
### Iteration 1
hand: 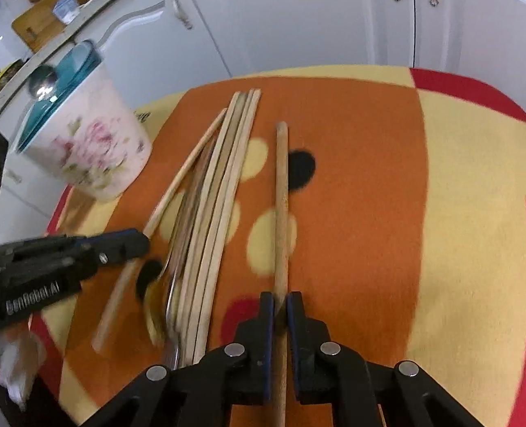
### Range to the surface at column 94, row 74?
Approximately 5.7 inches

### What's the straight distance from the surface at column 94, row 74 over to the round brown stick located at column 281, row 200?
Approximately 7.2 inches

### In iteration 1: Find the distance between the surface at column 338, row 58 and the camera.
Approximately 18.1 inches


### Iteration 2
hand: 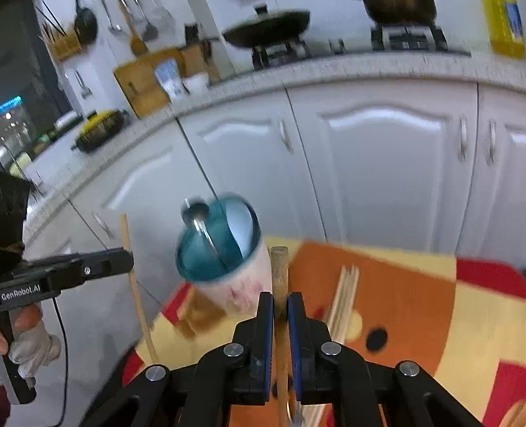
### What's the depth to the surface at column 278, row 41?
Approximately 27.6 inches

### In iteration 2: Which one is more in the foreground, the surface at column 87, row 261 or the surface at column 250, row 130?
The surface at column 87, row 261

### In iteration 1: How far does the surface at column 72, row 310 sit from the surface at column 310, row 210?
Approximately 9.1 inches

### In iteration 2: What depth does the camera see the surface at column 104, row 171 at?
Approximately 25.0 inches

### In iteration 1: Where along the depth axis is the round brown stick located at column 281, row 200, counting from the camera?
Approximately 6.0 inches

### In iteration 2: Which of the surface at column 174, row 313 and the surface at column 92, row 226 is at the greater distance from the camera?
The surface at column 92, row 226

